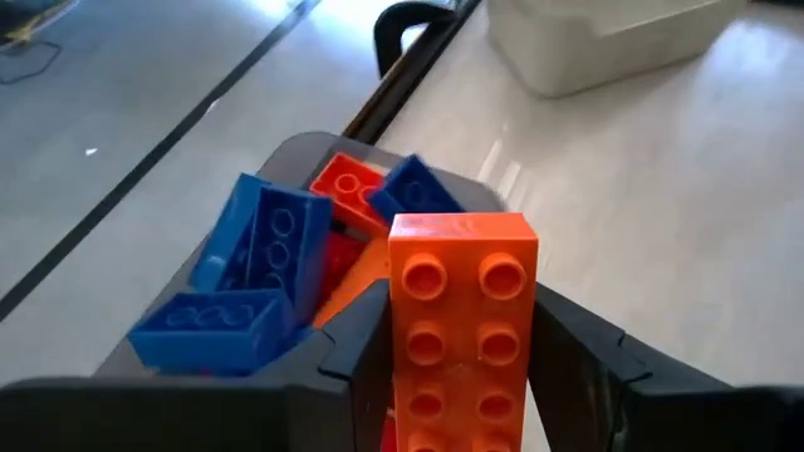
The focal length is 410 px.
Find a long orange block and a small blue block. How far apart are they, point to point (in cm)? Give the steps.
Long orange block: pixel (461, 256), depth ≈ 8.7 cm
Small blue block: pixel (294, 212), depth ≈ 19.6 cm
Gap across the image ≈ 6.7 cm
Depth gap = 19.6 - 8.7 = 10.9 cm
Distance = √(gap across the image² + depth gap²) = √(6.7² + 10.9²) = 12.8 cm
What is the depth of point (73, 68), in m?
1.743
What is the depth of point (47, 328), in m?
1.140
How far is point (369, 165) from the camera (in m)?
0.246
